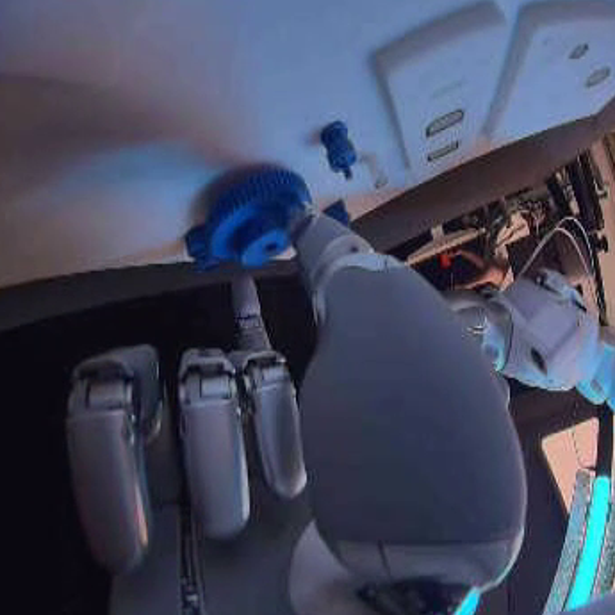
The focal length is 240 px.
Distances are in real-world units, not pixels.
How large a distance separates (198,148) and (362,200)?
6.24 inches

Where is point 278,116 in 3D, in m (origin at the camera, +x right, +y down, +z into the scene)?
(-0.011, -0.061, 0.084)

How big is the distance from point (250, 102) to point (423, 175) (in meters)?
0.18

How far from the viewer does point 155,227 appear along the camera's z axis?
0.367 feet

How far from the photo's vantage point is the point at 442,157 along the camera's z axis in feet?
0.48

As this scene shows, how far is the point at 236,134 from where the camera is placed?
8.4 centimetres

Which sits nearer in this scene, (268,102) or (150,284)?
(268,102)

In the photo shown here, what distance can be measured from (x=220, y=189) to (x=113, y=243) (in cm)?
6.2

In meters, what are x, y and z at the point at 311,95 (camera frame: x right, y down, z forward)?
(0.001, -0.066, 0.079)

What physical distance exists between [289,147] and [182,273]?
0.16 meters

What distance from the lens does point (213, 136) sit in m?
0.08

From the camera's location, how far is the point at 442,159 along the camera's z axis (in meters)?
0.15

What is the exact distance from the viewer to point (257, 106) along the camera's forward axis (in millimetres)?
75

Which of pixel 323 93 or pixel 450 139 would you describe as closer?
pixel 323 93

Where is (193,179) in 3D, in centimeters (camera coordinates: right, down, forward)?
(-5.1, -4.6, 9.5)

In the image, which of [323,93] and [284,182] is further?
[284,182]

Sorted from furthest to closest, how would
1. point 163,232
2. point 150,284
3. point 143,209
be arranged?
1. point 150,284
2. point 163,232
3. point 143,209

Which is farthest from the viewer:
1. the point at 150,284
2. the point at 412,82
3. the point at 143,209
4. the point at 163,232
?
the point at 150,284

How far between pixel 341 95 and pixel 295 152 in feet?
0.11

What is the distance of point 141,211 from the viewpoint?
9.4 centimetres

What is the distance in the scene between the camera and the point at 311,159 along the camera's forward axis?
0.12 metres

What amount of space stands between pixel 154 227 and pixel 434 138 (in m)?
0.16

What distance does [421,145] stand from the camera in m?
0.12
